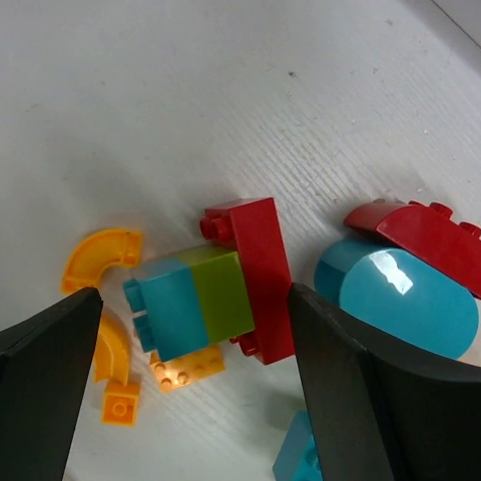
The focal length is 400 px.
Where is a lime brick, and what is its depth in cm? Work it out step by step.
Pixel: (215, 268)
Endpoints: (198, 297), (243, 282)
Apparent size = sqrt((243 - 198)^2 + (297 - 282)^2) = 47 px
Actual size ≈ 1.8 cm
Distance = focal length * actual size / apparent size = 400 * 1.8 / 47 = 15.3 cm
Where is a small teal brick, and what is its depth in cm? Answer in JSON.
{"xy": [161, 290], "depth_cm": 14.5}
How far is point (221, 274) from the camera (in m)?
0.14
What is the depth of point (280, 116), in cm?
17.4
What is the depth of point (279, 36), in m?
0.17
